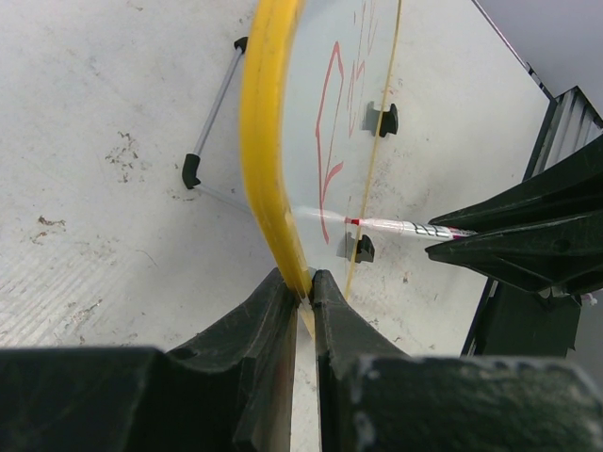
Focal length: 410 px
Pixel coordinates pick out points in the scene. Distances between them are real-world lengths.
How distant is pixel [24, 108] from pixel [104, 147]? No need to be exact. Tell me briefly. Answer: The straight-line distance between pixel [104, 147] and pixel [24, 108] is 0.05m.
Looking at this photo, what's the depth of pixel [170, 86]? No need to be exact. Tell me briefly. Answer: In this image, the depth of pixel [170, 86] is roughly 0.32m.
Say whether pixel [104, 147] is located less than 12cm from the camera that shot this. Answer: no
